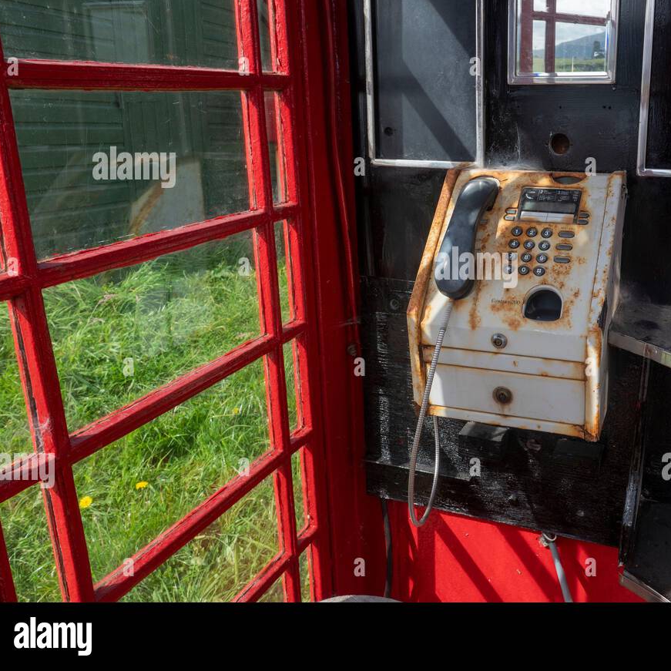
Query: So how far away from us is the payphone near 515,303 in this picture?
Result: It's roughly 1.53 m from the lens.
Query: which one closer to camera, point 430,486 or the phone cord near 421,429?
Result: It's the phone cord near 421,429.
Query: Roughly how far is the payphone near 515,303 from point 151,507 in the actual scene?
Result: Around 0.84 m, point to point.
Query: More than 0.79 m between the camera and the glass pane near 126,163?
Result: yes
